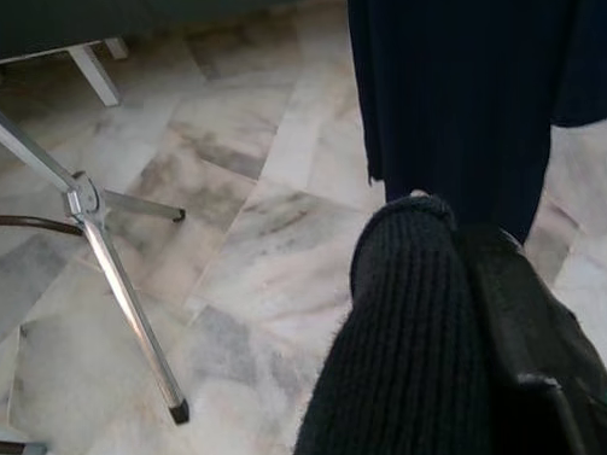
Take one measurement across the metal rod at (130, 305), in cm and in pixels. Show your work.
Real span ≈ 35.4 cm
Edges: (89, 217), (185, 421)
Apparent span = √((185 - 89)² + (421 - 217)²) = 225 px
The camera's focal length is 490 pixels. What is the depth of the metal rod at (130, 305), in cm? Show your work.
Depth = focal length × real span / apparent span = 490 × 35.4 / 225 = 77.1 cm
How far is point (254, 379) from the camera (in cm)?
83.4
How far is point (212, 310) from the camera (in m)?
0.924
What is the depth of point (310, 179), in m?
1.096
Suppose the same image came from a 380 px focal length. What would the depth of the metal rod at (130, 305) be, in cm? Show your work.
Depth = focal length × real span / apparent span = 380 × 35.4 / 225 = 59.8 cm
